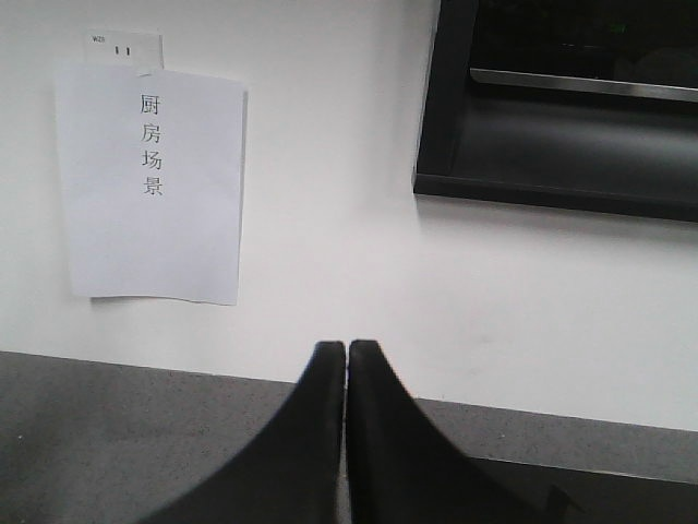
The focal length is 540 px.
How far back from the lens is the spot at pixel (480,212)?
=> 65.9 cm, roughly.
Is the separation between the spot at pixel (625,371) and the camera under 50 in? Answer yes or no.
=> yes
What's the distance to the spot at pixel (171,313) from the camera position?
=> The spot at pixel (171,313) sits about 73.8 cm away.
